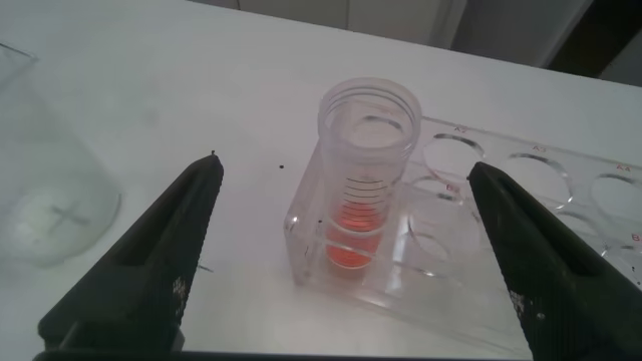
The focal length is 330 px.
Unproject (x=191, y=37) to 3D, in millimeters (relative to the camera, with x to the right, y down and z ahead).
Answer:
(-119, -137, 302)

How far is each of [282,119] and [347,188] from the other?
12.4 centimetres

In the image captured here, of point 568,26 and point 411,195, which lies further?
point 568,26

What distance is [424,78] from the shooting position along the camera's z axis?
27.6cm

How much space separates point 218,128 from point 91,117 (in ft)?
0.330

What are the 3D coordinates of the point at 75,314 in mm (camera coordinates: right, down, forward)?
(-48, 26, 63)

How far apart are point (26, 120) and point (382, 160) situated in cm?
27.5

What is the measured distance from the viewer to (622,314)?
2.60 inches

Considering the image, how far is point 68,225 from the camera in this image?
0.650ft

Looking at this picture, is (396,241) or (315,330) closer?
(315,330)

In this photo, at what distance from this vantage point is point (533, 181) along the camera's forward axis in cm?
22.4

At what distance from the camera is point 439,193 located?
20.1cm

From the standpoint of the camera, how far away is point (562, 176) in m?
0.227

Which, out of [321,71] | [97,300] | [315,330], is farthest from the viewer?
[321,71]

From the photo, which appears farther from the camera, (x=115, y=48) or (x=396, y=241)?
(x=115, y=48)

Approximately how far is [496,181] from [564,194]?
157 mm

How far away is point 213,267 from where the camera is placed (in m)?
0.188

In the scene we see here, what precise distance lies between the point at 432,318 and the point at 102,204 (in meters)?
0.212

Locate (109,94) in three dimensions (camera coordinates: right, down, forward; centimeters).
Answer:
(-17.0, -7.3, 26.3)

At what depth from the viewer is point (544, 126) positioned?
0.251m

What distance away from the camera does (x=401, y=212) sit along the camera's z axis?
0.654 feet

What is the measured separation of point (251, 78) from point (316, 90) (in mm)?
56

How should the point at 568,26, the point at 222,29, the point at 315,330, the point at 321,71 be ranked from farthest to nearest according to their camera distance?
the point at 568,26, the point at 222,29, the point at 321,71, the point at 315,330
